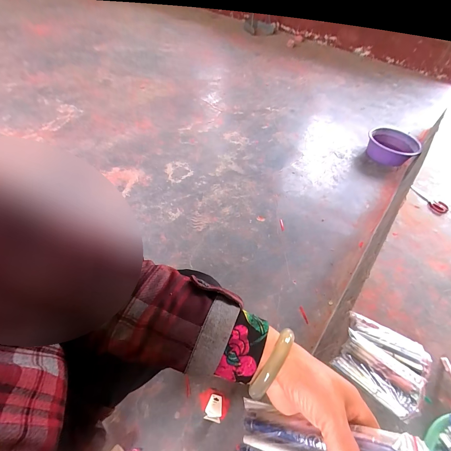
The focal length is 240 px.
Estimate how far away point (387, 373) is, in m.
0.52
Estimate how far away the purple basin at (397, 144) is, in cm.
137.4
